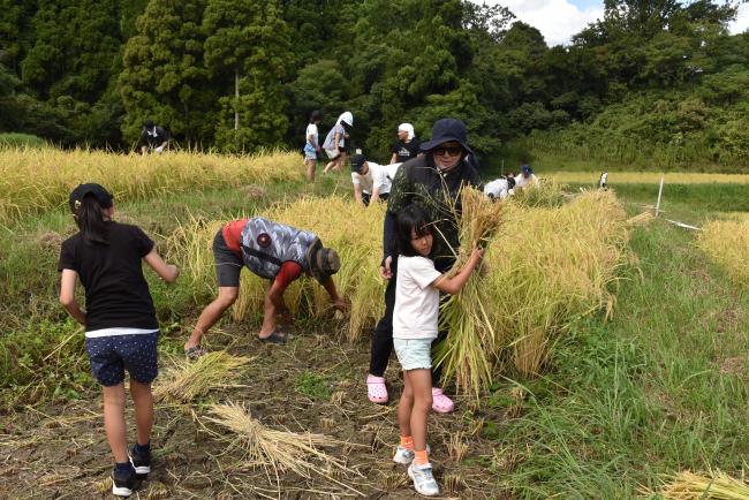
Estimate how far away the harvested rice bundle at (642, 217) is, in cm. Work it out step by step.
Edges: (629, 225), (653, 213)
Actual size ≈ 31.9 cm
Size in the image = √((653 − 629)² + (225 − 213)²) = 27 px
Focal length ≈ 580 px
Distance from the camera = focal length × actual size / size in the image = 580 × 31.9 / 27 = 685.3 cm
